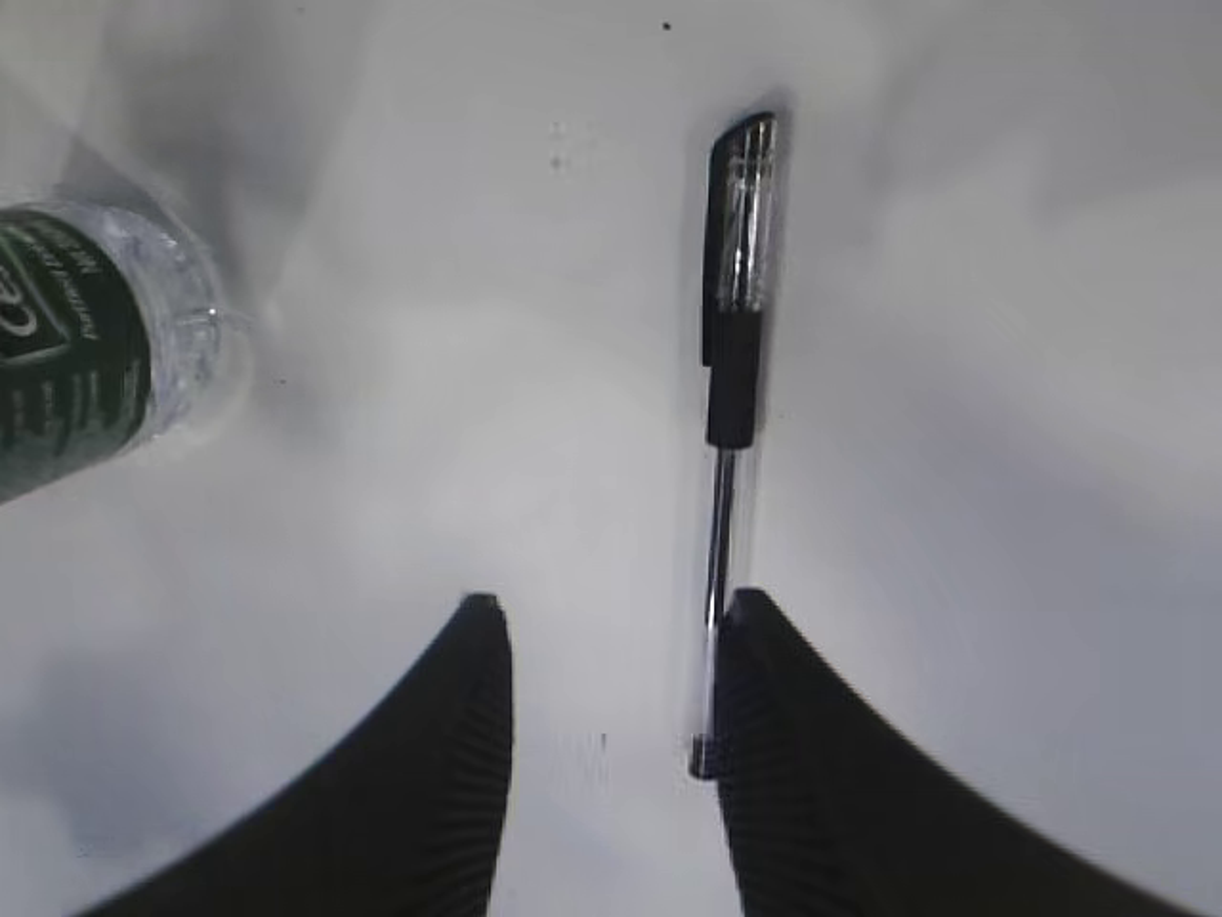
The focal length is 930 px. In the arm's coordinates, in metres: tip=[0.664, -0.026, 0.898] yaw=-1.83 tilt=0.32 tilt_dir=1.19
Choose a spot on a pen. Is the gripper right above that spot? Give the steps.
Pen: pixel (730, 409)
Going straight down, the gripper lands at: (724, 393)
Error right in the picture ~ 0.002 m
Error up in the picture ~ -0.004 m
Picture right, in the arm's axes = (cos(yaw), sin(yaw)) = (cos(-1.83), sin(-1.83)) = (-0.256, -0.967)
Picture up, in the arm's axes = (-sin(yaw), cos(yaw)) = (0.967, -0.256)
Move = error right * picture right + error up * picture up = 0.002 * (-0.256, -0.967) + (-0.004) * (0.967, -0.256) = (-0.004, -0.001) m
Target = tip + move = (0.664, -0.026) + (-0.004, -0.001) = (0.660, -0.027) m
Distance to move = sqrt((-0.004)**2 + (-0.001)**2) = 0.004 m
Lined up (within 0.02 m)? 0.004 < 0.02, so yes
